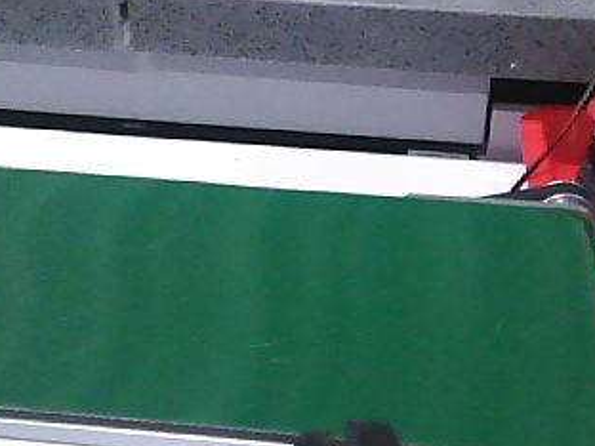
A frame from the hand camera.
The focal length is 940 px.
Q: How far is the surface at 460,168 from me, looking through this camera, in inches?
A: 22.5 in
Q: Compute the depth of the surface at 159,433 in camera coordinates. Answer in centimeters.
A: 26.6 cm
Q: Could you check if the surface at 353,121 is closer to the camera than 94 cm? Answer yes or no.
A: yes
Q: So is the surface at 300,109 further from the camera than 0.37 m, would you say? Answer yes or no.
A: yes
